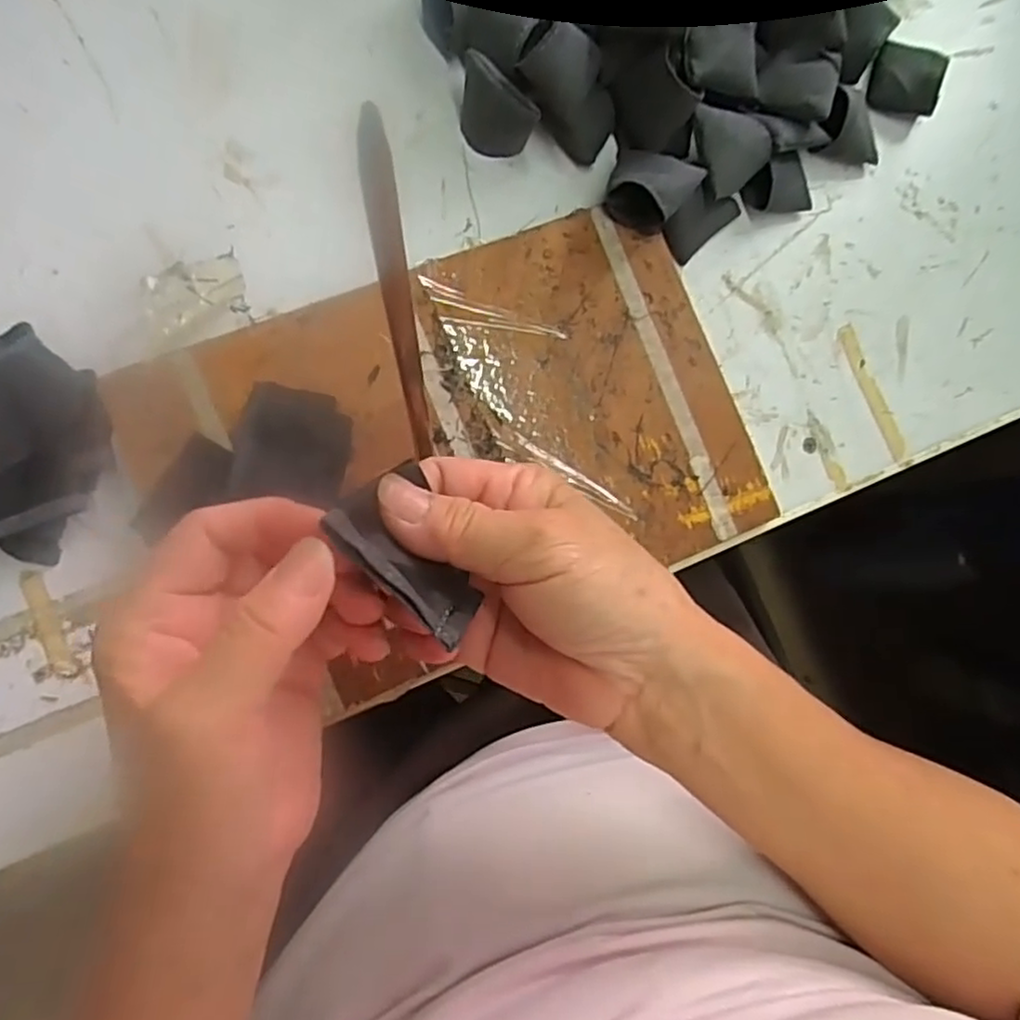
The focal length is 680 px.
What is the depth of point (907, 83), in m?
0.352
